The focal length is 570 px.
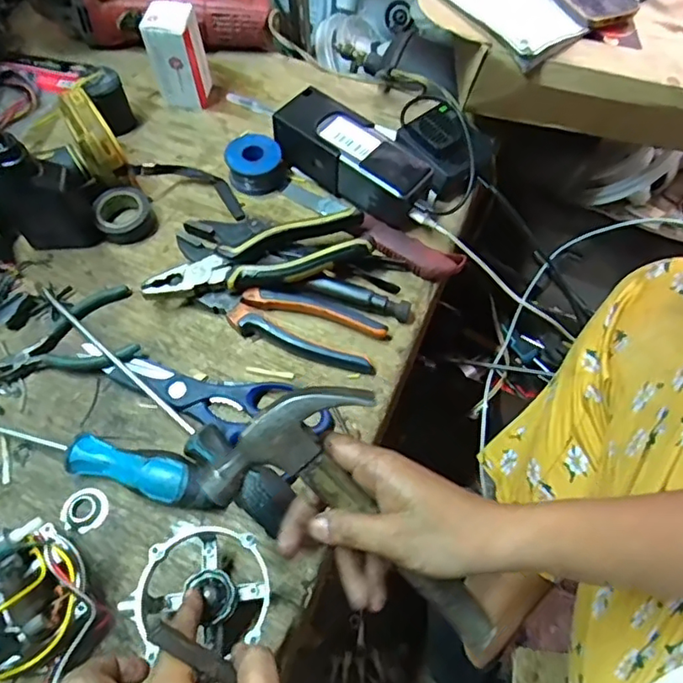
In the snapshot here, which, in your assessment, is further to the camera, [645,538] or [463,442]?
[463,442]

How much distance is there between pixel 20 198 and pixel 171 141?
17.5cm

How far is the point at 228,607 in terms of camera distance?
1.240ft

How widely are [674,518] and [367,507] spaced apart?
0.597 ft

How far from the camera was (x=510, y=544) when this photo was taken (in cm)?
32.4

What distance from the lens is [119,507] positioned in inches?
17.10

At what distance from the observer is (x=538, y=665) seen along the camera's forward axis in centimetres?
53.0

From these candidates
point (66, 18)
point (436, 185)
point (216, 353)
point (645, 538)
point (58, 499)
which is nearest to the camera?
point (645, 538)

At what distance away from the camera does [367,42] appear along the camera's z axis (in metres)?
0.764

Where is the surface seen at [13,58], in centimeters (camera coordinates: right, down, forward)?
(-37.3, -32.2, 66.4)

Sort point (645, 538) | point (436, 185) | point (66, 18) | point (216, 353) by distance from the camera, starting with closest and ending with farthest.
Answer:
point (645, 538)
point (216, 353)
point (436, 185)
point (66, 18)

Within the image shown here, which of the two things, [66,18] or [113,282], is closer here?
[113,282]

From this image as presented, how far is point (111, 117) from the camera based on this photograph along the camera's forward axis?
1.968 ft

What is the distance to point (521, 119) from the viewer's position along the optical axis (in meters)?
0.577

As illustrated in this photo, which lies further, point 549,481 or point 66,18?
point 66,18

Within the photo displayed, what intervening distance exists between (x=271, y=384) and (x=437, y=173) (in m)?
0.258

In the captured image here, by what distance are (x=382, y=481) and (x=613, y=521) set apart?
0.140m

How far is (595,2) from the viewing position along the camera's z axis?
0.565m

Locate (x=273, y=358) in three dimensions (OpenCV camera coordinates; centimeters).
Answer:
(-5.7, 1.5, 49.3)

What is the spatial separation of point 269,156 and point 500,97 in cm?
23.3

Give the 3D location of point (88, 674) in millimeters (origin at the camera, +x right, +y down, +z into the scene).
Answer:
(-132, 174, 311)

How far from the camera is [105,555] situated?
41.8 centimetres

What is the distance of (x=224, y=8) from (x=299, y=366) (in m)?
0.427
